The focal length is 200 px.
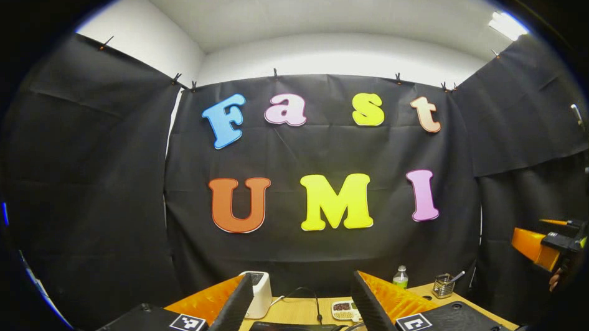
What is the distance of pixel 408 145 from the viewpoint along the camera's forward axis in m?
0.928

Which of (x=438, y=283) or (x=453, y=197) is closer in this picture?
(x=438, y=283)

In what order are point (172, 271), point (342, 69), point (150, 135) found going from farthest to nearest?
point (342, 69) > point (150, 135) > point (172, 271)

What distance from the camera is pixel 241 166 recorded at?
3.170 ft

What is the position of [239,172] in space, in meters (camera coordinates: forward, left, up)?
(0.959, 0.273, -0.032)

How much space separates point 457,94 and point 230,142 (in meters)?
1.483

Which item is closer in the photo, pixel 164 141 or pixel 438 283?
pixel 438 283

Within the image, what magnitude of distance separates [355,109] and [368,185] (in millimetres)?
485

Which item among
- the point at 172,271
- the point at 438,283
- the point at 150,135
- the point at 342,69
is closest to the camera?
the point at 438,283

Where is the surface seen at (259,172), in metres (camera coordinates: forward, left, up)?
(0.957, 0.168, -0.034)

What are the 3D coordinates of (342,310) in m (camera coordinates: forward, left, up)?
(0.515, -0.167, -0.585)

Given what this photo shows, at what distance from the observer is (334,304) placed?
1.892 ft

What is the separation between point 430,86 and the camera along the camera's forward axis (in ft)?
3.420

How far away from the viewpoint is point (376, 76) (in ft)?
3.801

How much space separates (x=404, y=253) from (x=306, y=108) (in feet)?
3.226

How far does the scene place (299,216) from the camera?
2.858 feet

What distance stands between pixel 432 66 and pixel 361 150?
4.316ft

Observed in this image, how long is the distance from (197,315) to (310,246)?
2.727 feet

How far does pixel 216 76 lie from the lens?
158.8 cm

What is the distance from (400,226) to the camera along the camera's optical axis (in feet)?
2.629

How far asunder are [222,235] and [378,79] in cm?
135.6

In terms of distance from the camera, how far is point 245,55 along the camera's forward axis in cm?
166.0
